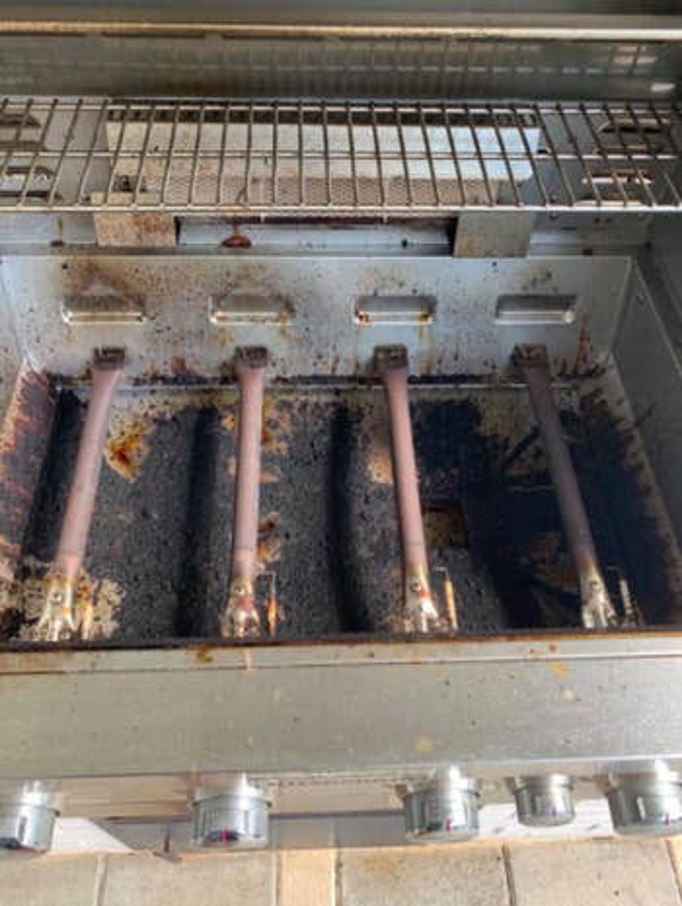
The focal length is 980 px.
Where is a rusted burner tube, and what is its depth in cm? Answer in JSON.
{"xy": [80, 501], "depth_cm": 101.3}
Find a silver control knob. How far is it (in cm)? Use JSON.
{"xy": [441, 809], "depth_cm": 80.3}
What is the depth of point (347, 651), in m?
0.821
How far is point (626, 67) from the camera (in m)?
0.960
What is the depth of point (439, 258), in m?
1.067
